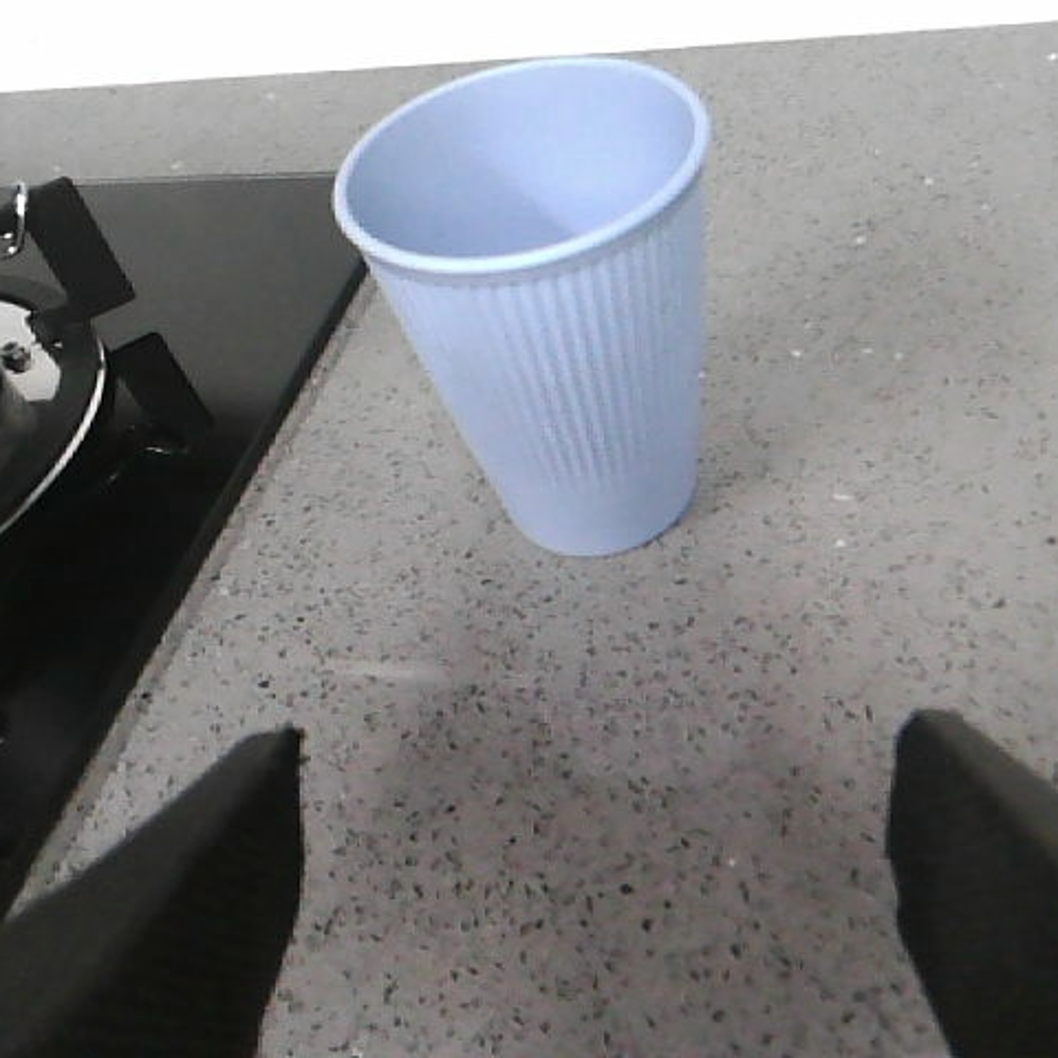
the light blue ribbed cup at (538, 309) span: 0.11 m
the light blue ribbed cup at (538, 309) grip opening: 0.07 m
